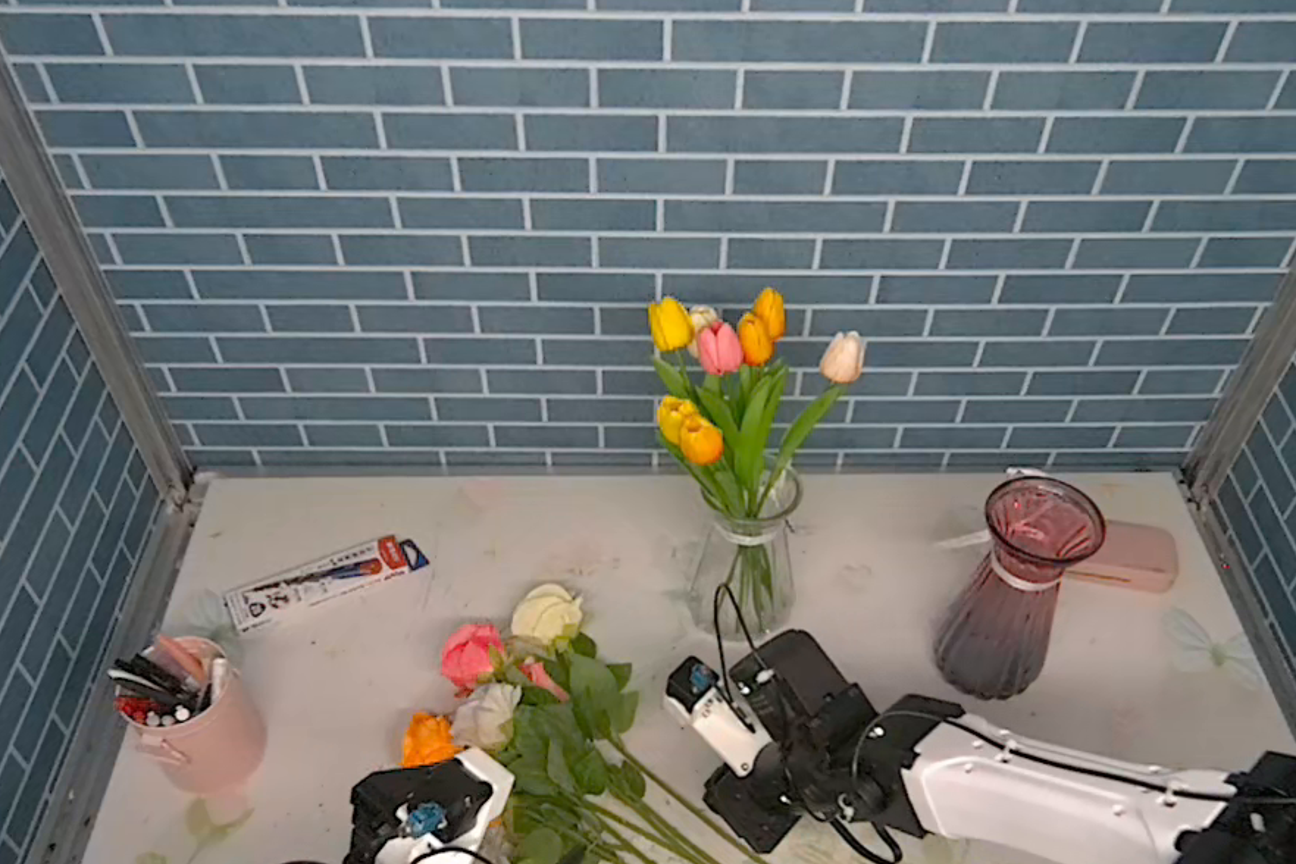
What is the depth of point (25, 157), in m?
0.947
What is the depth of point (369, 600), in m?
1.123
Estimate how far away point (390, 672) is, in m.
1.057
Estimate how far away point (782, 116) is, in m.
0.944
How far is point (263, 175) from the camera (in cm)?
98.8
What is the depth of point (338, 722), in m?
1.021
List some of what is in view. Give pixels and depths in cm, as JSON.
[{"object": "pale pink tulip", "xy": [842, 363], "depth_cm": 93.5}, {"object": "pink rose", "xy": [466, 656], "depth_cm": 100.1}, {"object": "cream rose", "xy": [544, 609], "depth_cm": 106.0}, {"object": "pink pen holder cup", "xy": [199, 713], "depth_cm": 89.5}]
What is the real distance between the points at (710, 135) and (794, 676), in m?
0.518
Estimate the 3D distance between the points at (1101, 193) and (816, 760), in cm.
62.7
